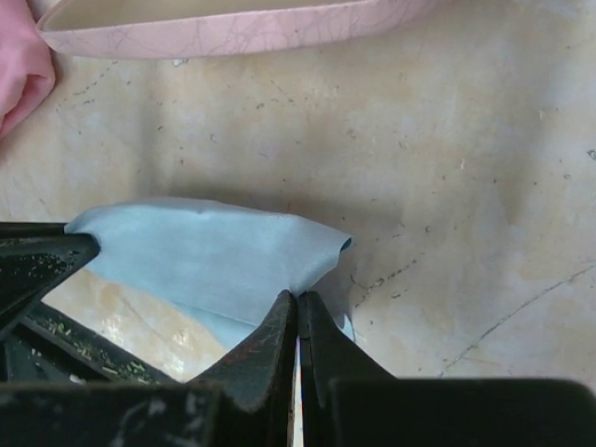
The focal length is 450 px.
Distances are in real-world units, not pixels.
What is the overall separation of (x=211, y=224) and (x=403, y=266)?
74 millimetres

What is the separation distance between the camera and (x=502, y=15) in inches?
5.20

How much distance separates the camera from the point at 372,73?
0.512 ft

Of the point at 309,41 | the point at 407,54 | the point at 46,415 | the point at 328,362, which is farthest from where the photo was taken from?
the point at 407,54

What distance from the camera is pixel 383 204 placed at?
16.2cm

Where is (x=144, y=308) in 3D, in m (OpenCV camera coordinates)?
(-0.083, 0.046, 0.244)

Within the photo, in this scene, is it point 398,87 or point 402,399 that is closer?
point 402,399

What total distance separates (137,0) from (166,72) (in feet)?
0.099

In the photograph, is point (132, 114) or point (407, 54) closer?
point (407, 54)

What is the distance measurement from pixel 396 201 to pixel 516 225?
0.133 feet

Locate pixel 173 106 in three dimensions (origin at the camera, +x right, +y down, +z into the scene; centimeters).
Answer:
(-5.7, -5.3, 20.7)

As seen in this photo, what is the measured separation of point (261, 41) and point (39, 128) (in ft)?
0.658

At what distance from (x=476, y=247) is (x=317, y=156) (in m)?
0.067

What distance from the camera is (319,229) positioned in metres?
0.150

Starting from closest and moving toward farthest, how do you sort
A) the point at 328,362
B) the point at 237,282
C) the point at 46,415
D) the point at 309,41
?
1. the point at 46,415
2. the point at 328,362
3. the point at 309,41
4. the point at 237,282

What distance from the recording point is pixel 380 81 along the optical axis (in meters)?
0.155

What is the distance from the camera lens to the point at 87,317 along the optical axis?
27.4cm

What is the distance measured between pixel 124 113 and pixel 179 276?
0.092 metres

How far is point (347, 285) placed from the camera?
176mm

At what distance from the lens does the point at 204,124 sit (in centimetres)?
19.9

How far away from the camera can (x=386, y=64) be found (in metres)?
0.153

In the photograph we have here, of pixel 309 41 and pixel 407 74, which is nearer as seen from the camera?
pixel 309 41

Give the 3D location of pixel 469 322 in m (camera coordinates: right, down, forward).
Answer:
(0.060, 0.035, 0.153)
